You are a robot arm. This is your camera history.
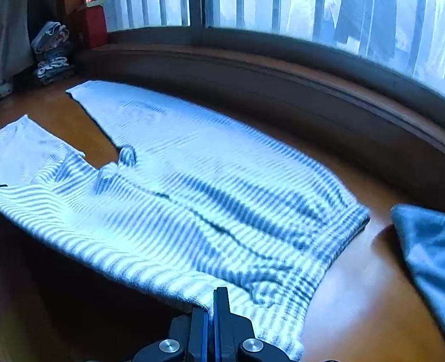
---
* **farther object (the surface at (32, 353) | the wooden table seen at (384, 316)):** The wooden table seen at (384, 316).
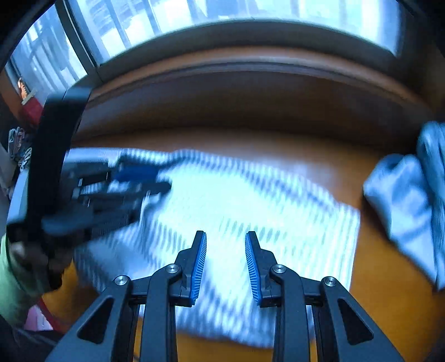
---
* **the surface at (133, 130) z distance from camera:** 13 inches.
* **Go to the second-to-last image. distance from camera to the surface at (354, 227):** 9 inches.
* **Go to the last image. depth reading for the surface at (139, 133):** 12 inches.
